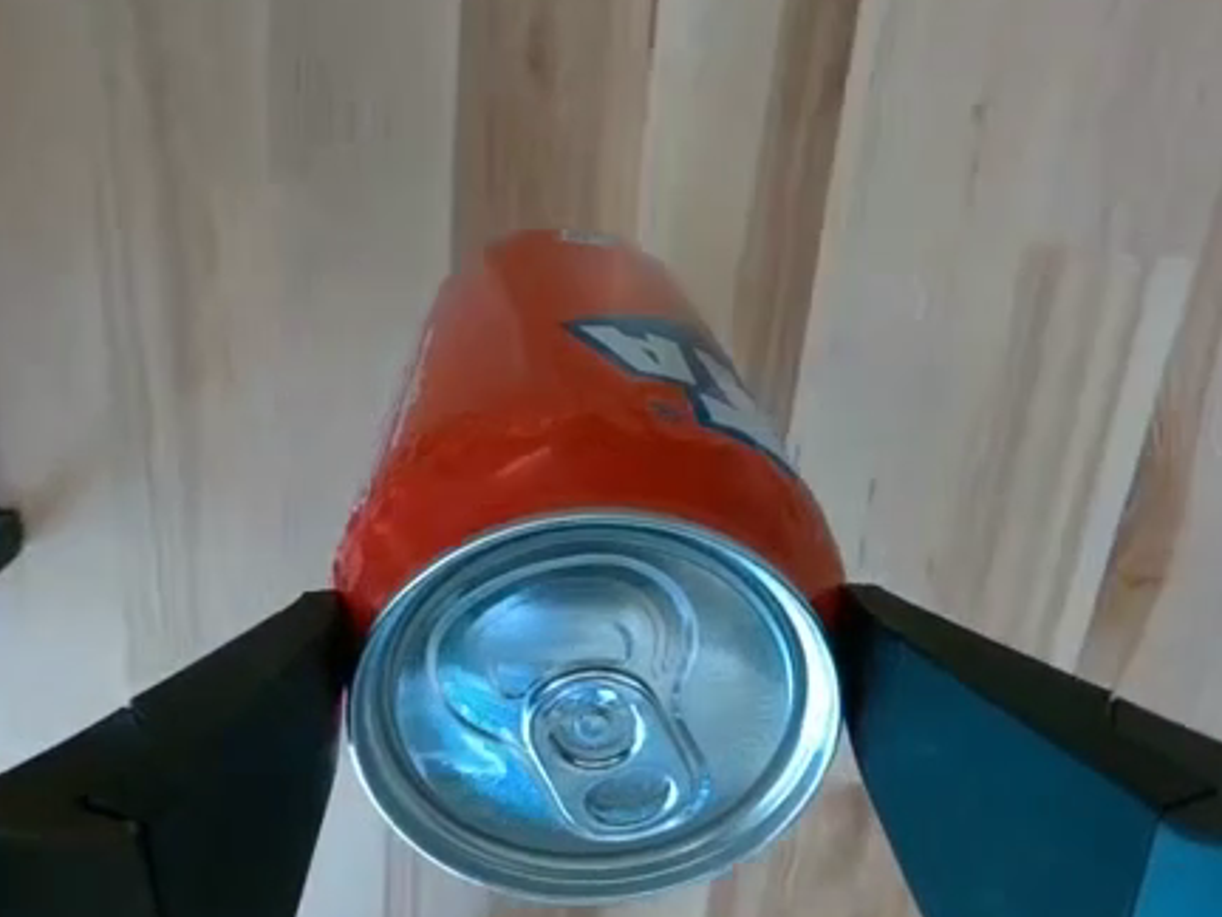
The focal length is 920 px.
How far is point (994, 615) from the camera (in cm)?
24.7
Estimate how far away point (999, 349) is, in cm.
22.4
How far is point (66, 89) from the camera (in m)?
0.21
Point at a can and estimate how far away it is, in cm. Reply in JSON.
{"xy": [592, 570], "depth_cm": 9.6}
